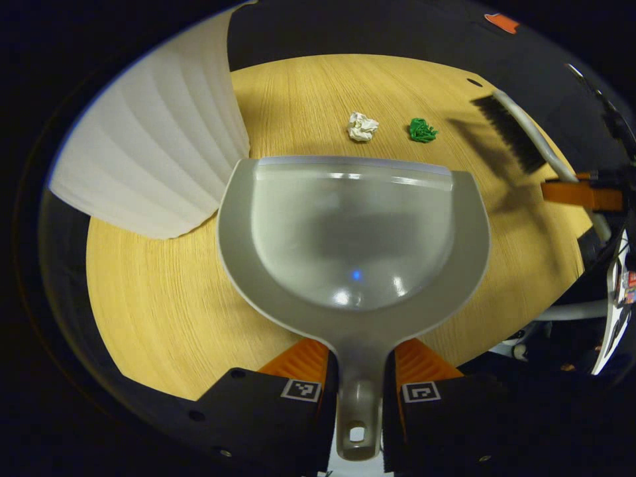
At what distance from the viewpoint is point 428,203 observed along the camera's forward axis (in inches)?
5.01

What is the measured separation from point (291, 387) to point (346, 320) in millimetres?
59

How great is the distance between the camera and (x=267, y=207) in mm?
139

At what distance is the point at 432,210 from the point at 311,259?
9.0 centimetres

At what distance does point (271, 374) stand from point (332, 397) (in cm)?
3.0

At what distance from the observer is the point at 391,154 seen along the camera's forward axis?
0.539 feet

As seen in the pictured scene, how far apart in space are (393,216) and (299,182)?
0.067 meters

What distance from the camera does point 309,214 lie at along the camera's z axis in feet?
0.441

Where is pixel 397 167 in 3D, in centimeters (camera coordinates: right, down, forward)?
(5.2, -5.5, 12.6)

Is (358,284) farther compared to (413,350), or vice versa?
(358,284)

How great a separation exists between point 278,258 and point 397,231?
7.9 cm

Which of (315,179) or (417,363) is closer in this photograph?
(417,363)

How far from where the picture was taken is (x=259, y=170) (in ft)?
0.460

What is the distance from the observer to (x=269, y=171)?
5.47 inches

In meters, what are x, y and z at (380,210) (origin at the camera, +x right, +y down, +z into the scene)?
(0.040, -0.021, 0.130)

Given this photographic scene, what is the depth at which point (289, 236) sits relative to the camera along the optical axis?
0.134m

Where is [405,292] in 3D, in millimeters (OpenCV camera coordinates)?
(54, 39, 119)

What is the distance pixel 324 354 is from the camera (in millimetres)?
95

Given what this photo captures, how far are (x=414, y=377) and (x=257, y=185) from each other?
158mm

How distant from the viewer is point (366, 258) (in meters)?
0.127

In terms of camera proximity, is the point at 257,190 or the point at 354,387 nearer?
the point at 354,387
